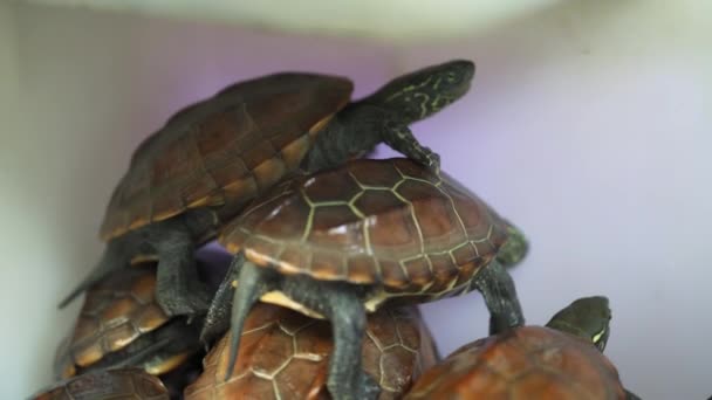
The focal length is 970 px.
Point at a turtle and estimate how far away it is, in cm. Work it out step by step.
Location: (253, 161)
Edges: (60, 302), (464, 60)
Size in the image = sqrt((464 - 60)**2 + (302 - 60)**2) = 471 px
True size ~ 20.0 cm
Depth = focal length * true size / size in the image = 970 * 20.0 / 471 = 41.2 cm
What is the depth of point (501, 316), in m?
0.395
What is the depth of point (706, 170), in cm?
39.8
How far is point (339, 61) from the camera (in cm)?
48.7
